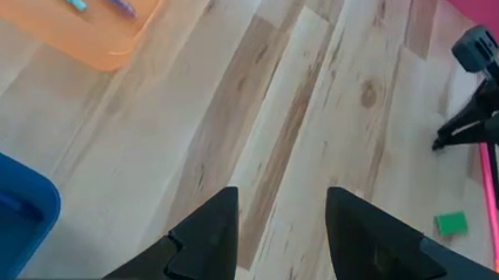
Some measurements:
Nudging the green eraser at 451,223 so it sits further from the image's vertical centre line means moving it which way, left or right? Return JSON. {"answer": "right"}
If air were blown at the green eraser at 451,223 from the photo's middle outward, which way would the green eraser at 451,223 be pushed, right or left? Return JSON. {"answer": "right"}
